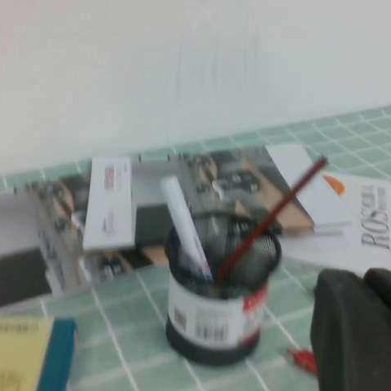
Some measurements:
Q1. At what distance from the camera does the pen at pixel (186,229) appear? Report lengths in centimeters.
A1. 41.1 cm

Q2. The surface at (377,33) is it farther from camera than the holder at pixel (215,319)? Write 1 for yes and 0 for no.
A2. 1

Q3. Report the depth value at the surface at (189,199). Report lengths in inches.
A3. 26.0 in

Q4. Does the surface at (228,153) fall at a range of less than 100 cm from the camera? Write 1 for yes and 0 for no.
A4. 1

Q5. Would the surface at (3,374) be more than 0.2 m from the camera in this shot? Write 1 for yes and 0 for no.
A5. 1

